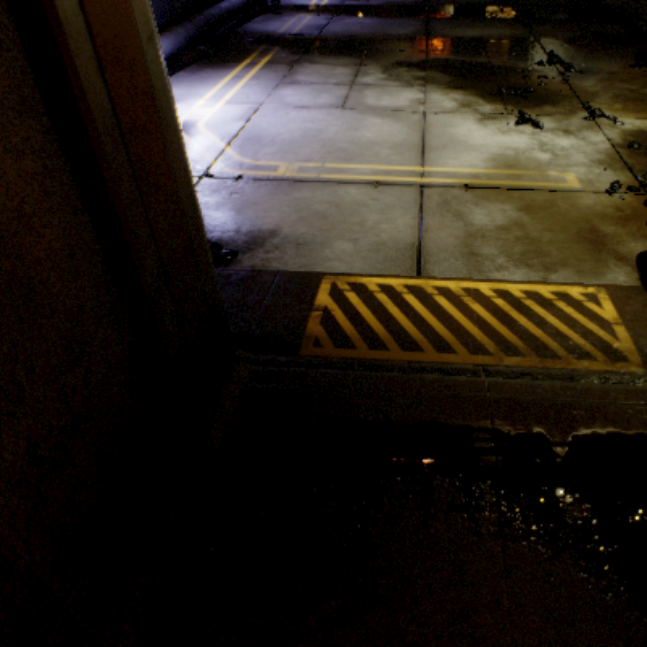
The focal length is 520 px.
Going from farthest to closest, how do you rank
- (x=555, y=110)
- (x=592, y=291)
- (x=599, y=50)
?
(x=599, y=50), (x=555, y=110), (x=592, y=291)

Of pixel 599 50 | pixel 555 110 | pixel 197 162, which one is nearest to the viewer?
pixel 197 162

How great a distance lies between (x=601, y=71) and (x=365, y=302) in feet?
16.0

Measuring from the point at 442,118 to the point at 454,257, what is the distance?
2.17 metres

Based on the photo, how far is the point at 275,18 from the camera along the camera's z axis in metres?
7.84

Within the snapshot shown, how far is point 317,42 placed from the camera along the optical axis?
6556 millimetres

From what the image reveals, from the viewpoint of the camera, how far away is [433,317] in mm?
2278

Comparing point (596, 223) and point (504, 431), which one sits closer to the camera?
point (504, 431)

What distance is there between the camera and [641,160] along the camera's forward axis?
3460 mm

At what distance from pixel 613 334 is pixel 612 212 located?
125cm

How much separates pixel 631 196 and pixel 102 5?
3.19 metres

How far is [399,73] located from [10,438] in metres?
5.43

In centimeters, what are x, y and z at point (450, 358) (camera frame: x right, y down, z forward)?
(52, 14, 206)

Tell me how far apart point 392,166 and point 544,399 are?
7.59 ft

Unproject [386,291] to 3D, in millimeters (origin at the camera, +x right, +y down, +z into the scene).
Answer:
(315, -162, 2469)

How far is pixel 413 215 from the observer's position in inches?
120

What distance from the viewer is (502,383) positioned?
184cm

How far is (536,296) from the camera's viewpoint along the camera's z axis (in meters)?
2.35

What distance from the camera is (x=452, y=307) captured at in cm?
233

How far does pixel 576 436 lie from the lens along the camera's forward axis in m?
1.64

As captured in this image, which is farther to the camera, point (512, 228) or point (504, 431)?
point (512, 228)

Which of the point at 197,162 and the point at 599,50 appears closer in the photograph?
the point at 197,162

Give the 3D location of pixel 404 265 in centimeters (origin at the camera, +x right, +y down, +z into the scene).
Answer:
(44, -31, 267)
